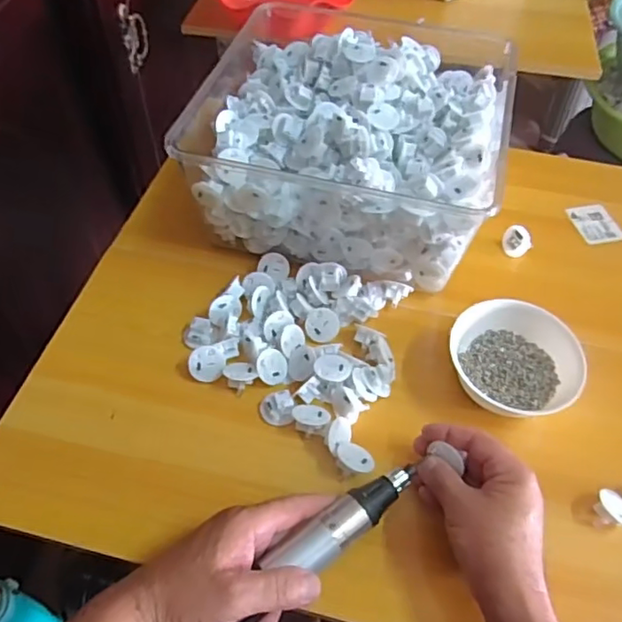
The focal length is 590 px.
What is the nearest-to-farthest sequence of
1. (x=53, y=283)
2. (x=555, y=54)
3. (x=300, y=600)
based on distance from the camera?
1. (x=300, y=600)
2. (x=53, y=283)
3. (x=555, y=54)

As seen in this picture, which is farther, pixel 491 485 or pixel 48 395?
pixel 48 395

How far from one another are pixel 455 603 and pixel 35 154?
65.0cm

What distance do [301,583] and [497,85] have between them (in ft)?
1.807

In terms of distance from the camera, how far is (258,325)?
56.5cm

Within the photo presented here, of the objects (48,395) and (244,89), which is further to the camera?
(244,89)

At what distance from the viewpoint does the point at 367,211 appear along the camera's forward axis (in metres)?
0.527

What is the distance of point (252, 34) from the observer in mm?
665

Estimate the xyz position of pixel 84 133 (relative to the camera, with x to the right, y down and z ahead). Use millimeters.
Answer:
(-300, -235, 779)

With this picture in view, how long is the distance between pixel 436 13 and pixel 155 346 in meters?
0.683

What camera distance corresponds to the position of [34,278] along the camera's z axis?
0.744 m

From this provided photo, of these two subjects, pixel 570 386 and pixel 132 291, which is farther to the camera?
pixel 132 291

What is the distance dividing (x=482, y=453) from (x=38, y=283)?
1.918 feet

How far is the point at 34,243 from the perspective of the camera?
730 millimetres

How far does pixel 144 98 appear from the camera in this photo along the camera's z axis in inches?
33.96

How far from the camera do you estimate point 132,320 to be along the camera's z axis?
0.579 metres

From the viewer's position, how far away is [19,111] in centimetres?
65.8

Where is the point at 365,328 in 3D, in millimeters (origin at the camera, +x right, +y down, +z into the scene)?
(52, 16, 556)

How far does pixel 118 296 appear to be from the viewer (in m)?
0.591

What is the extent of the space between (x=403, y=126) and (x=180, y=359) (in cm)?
31.9

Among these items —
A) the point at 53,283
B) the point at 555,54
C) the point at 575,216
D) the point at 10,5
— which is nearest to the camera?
the point at 10,5

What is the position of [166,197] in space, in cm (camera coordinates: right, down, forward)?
(-16.1, -12.7, 65.4)

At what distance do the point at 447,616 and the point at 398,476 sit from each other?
10.6 centimetres
